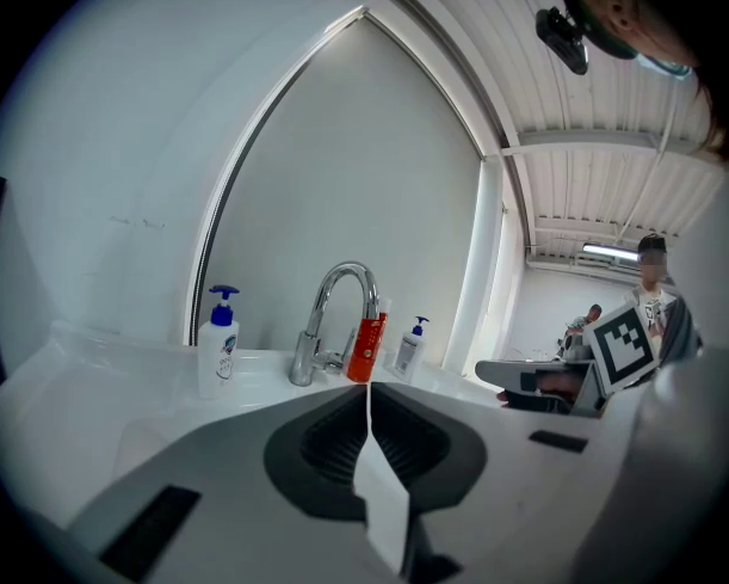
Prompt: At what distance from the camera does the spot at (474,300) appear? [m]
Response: about 1.28 m

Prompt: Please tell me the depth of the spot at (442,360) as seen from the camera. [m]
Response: about 1.33 m

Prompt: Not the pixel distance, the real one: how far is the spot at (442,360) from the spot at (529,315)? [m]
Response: about 2.47 m

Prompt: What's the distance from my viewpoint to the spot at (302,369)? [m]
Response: about 0.33 m

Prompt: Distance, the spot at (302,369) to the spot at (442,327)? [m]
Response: about 1.10 m

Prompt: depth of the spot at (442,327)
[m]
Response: about 1.19 m

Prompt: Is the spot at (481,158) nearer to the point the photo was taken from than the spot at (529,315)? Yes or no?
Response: yes

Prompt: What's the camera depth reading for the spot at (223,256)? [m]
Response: about 0.37 m

